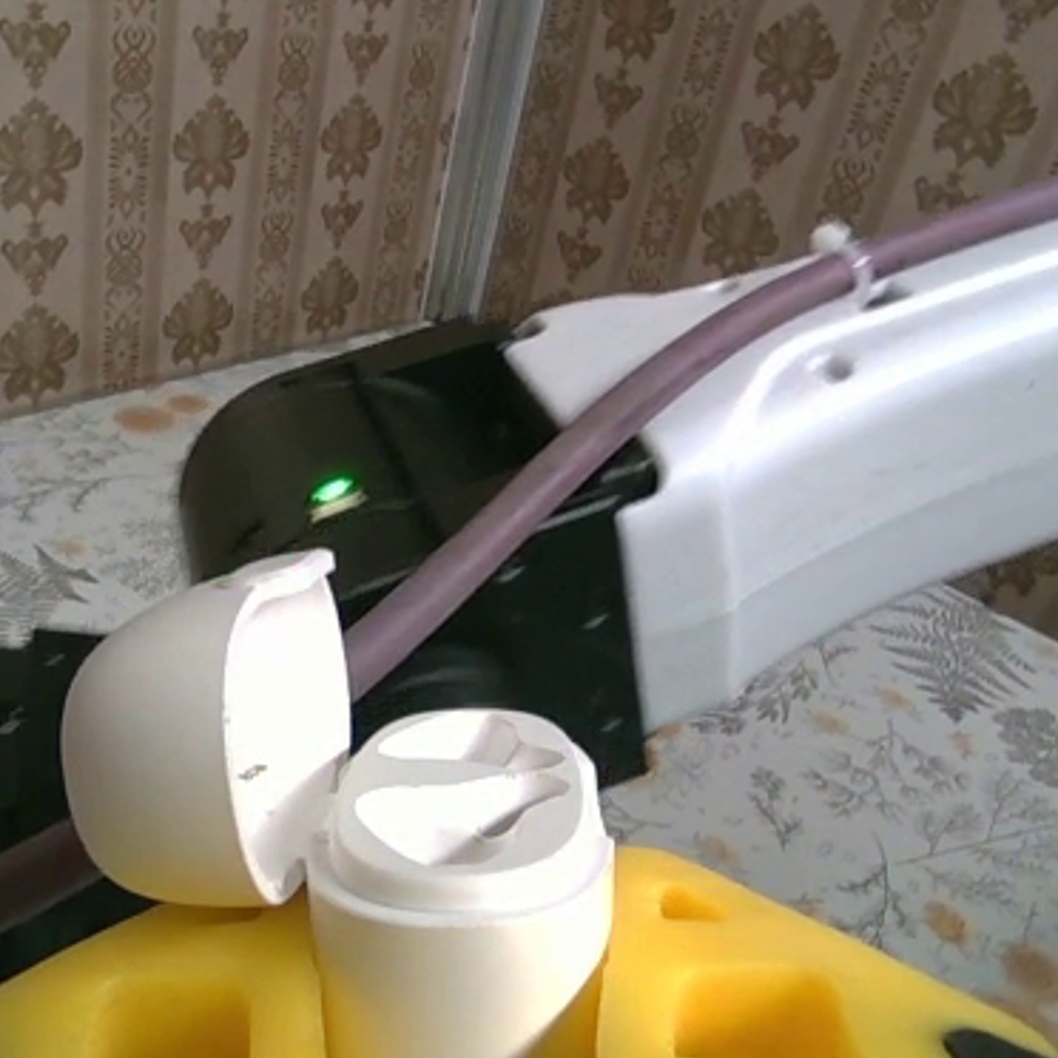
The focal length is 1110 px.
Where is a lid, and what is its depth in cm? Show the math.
Pixel: (206, 718)
Endpoints: (187, 591), (230, 906)
Apparent size = √((230 − 187)² + (906 − 591)²) = 318 px
True size ≈ 2.1 cm
Distance from the camera = focal length × true size / apparent size = 1110 × 2.1 / 318 = 7.3 cm
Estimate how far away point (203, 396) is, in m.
0.811
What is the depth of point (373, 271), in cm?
99.7
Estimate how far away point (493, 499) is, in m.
0.148
